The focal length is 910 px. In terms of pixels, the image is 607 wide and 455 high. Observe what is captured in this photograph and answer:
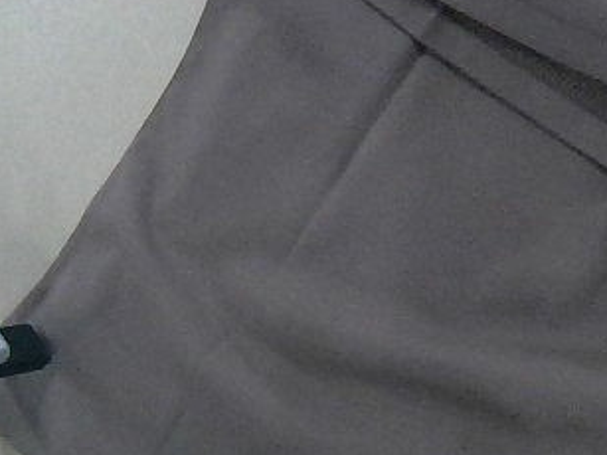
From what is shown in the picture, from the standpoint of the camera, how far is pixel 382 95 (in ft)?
1.240

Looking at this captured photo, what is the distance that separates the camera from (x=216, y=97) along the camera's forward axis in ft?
1.375

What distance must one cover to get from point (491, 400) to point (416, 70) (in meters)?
0.136

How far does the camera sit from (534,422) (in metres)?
0.323

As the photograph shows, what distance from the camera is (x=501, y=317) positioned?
33.6 centimetres

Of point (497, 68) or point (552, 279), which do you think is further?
point (497, 68)

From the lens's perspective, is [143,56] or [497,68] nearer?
[497,68]

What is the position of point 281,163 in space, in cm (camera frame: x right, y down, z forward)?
(-0.9, -2.7, 39.6)

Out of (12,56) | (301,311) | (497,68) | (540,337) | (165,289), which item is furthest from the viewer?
(12,56)

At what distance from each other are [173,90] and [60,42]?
7.8 cm

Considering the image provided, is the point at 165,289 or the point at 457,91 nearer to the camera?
the point at 457,91

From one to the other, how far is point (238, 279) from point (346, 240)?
54mm

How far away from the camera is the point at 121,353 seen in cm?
42.0

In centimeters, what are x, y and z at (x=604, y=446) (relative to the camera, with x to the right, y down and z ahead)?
(10.5, 7.7, 30.9)

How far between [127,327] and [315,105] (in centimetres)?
13.1

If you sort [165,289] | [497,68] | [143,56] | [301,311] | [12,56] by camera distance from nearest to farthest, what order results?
1. [497,68]
2. [301,311]
3. [165,289]
4. [143,56]
5. [12,56]

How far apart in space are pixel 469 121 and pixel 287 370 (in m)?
0.125

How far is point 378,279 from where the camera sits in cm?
36.4

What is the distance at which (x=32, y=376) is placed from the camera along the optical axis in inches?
17.41

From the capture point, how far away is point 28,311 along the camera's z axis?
45.1 cm

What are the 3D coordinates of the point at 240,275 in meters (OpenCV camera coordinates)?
(-0.027, 0.021, 0.396)

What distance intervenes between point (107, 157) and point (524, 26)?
8.09 inches

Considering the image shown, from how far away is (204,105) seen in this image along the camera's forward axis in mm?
422
